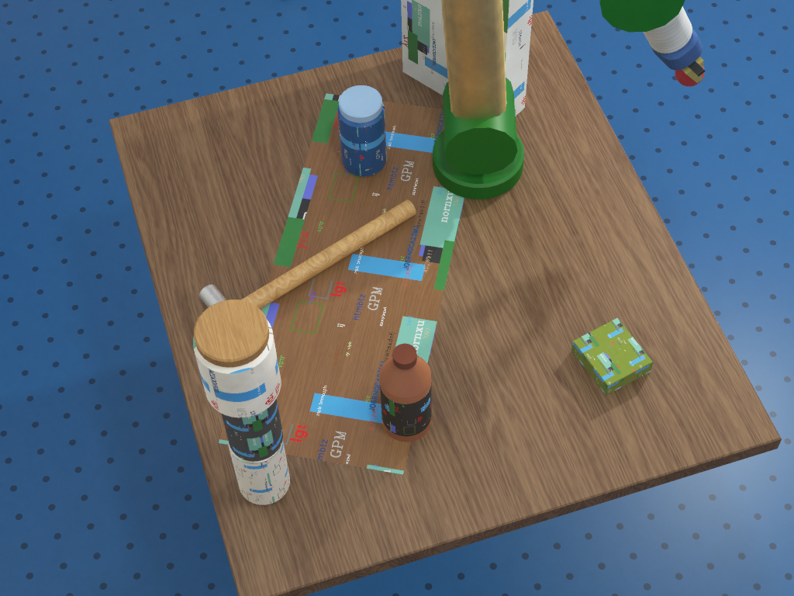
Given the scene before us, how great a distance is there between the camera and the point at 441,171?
202.7cm

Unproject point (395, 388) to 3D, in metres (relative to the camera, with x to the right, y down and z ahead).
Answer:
(-0.001, 0.112, 1.716)

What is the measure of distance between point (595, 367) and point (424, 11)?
59.3 centimetres

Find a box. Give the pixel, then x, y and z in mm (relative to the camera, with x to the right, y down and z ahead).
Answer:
[612, 356], at (287, 78, 1850)

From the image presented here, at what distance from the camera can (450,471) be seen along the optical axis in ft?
5.867

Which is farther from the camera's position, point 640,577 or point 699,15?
point 699,15

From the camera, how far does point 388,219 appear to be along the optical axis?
1990 mm

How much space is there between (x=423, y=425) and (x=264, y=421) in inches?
10.92

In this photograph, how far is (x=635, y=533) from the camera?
2.421 meters

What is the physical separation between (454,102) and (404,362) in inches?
16.90

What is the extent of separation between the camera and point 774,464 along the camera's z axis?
2.491 m

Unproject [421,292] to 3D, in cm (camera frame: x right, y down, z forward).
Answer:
(3.4, -0.8, 194.7)

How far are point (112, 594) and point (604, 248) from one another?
105.2cm

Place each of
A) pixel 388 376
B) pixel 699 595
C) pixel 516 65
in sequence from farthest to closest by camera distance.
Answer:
pixel 699 595 > pixel 516 65 > pixel 388 376

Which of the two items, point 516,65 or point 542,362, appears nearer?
point 542,362

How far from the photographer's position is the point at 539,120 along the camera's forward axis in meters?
2.122

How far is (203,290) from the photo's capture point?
1.926 meters

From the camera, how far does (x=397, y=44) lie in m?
3.098

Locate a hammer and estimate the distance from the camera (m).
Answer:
[319,259], 1.951 m
